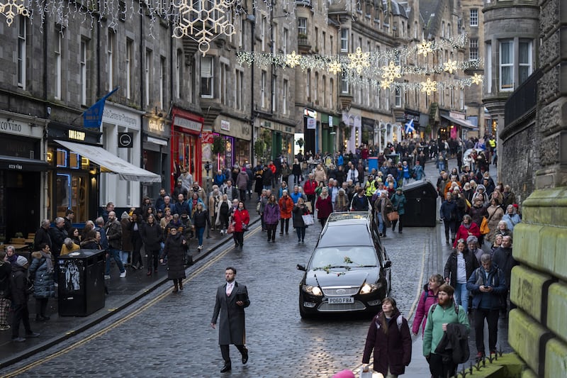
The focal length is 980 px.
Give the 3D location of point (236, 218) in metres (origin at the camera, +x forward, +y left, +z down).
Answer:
(30.02, 1.45, 0.92)

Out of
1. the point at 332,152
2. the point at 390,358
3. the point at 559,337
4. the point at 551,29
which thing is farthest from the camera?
the point at 332,152

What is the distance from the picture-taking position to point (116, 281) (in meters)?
24.7

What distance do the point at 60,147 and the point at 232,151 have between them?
23.1 m

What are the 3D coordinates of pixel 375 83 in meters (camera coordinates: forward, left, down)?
(59.12, -5.61, -6.40)

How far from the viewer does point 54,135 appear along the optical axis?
30.1 m

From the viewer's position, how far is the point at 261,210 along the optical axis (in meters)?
35.5

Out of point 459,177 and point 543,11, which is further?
point 459,177

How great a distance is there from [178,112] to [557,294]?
37.1 meters

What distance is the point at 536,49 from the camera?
36781 millimetres

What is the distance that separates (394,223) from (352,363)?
18.5 metres

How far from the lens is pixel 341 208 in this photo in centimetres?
3466

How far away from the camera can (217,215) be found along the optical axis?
3484 centimetres

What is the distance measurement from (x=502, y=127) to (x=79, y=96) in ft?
56.2

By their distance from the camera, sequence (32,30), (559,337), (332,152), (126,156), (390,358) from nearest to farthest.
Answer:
(559,337), (390,358), (32,30), (126,156), (332,152)

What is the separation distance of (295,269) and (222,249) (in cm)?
523

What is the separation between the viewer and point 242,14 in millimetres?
52156

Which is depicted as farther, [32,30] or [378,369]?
[32,30]

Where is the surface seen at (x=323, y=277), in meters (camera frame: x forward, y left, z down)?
(19.34, -0.79, 1.76)

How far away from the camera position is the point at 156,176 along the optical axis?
1276 inches

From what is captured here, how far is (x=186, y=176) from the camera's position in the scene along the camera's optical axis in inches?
1497

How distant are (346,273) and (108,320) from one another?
16.4 feet

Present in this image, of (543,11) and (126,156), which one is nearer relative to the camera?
(543,11)
